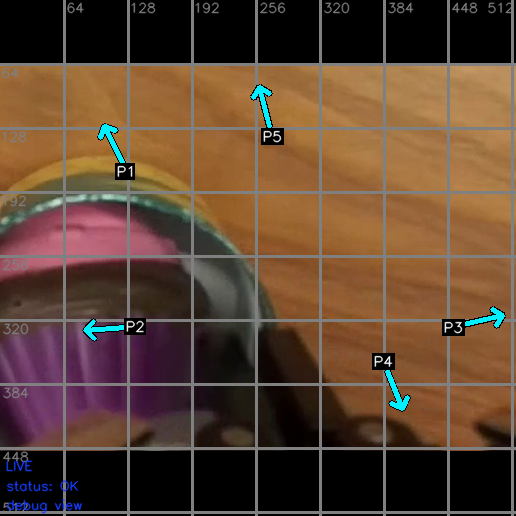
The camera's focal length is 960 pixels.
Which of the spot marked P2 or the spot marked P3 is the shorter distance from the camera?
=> spot marked P2
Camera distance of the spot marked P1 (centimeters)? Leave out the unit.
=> 22.2
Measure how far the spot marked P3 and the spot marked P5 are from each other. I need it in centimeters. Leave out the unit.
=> 8.1
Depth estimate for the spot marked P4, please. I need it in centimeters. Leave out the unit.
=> 24.6
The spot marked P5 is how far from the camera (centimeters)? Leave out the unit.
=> 22.5
